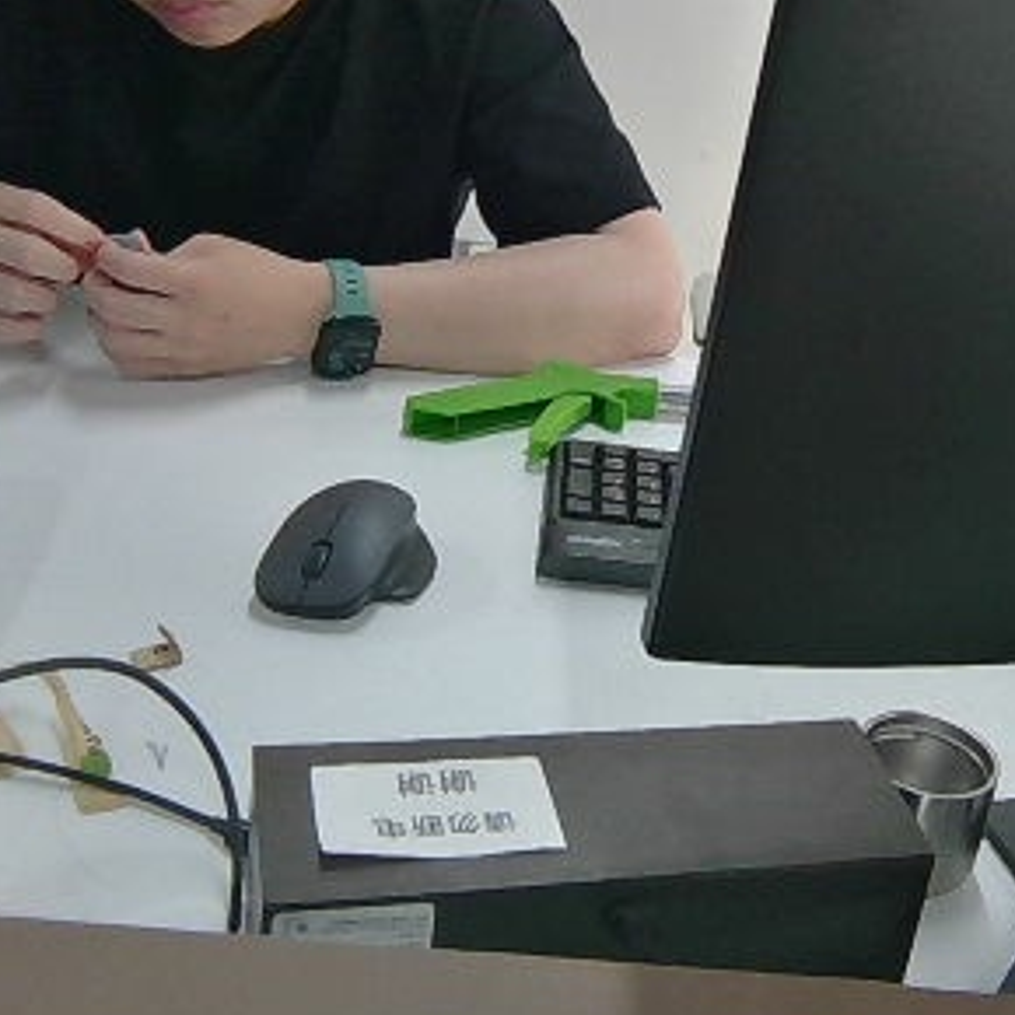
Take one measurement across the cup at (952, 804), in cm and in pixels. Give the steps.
Actual size ≈ 5.9 cm
Edge pixels: (918, 715), (974, 859)
Size in the image = √((974 - 918)² + (859 - 715)²) = 155 px
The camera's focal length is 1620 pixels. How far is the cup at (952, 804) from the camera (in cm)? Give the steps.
Depth = focal length · actual size / size in the image = 1620 · 5.9 / 155 = 61.7 cm
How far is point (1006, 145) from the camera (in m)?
0.460
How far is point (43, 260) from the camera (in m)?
0.895
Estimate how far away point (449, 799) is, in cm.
54.9
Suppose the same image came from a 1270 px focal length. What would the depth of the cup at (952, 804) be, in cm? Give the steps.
Depth = focal length · actual size / size in the image = 1270 · 5.9 / 155 = 48.3 cm
